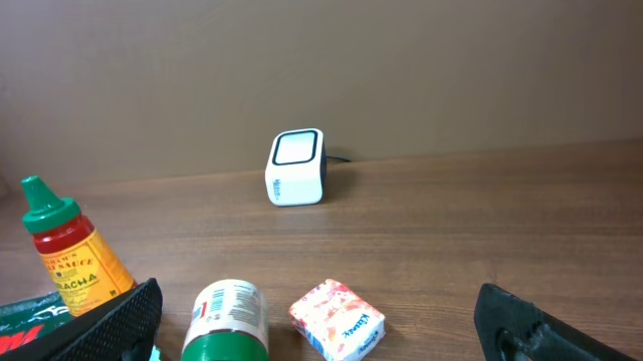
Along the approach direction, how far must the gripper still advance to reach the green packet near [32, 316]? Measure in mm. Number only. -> 193
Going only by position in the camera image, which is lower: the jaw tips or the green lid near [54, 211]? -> the jaw tips
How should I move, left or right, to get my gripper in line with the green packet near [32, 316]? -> left
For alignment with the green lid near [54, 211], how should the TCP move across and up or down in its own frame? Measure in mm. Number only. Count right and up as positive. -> -228, -69
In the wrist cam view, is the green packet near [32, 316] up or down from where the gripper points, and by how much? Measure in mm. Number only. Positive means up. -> -221
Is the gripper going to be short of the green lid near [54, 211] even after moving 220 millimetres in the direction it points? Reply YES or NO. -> NO
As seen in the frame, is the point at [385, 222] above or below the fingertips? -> above
